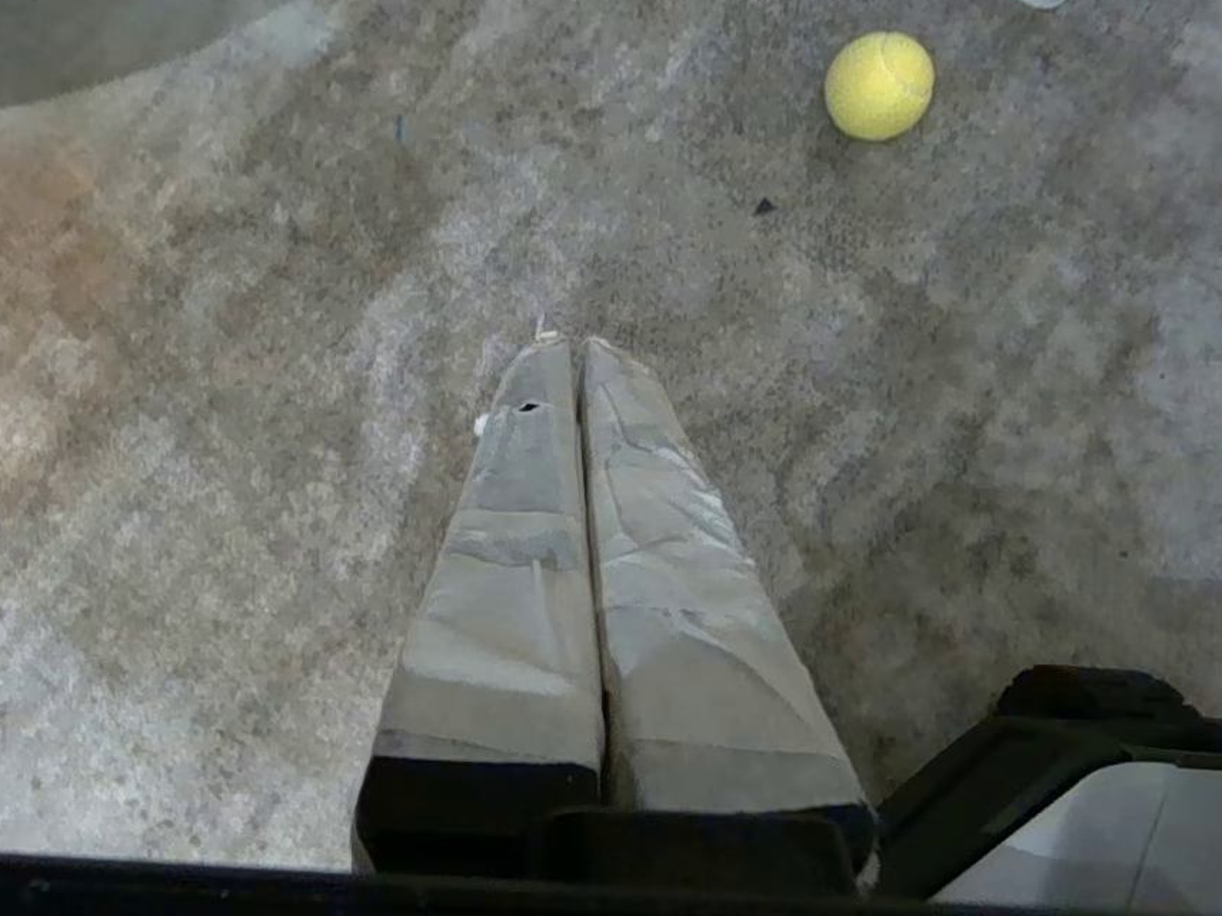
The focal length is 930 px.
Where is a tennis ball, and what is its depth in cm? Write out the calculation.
Position in the image: (881, 75)
Edge pixels: (879, 32), (879, 140)
Apparent span = 140 - 32 = 108 px
Real span ≈ 6.6 cm
Depth = focal length × real span / apparent span = 930 × 6.6 / 108 = 56.8 cm
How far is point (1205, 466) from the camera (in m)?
0.602
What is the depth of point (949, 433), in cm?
60.7
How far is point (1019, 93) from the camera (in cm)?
62.8
